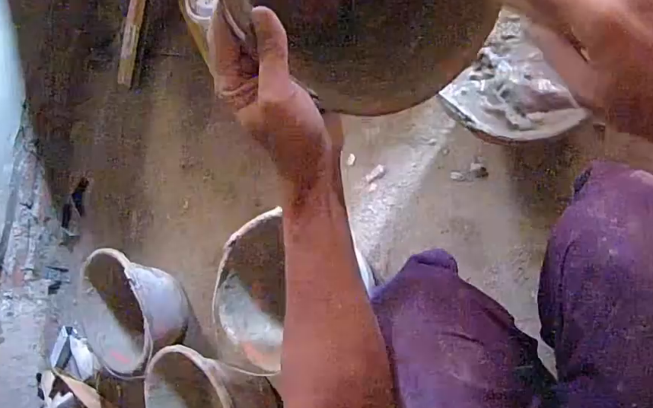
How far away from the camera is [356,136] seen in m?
0.810

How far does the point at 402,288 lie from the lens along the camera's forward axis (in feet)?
1.317

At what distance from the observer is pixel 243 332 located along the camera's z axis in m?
0.720

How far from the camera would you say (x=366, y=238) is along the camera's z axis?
0.786 meters

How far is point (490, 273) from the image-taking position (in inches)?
27.23

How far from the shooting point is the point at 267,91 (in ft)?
1.003

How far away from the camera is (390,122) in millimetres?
787

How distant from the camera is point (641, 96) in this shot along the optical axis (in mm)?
201

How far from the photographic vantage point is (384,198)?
0.773 meters
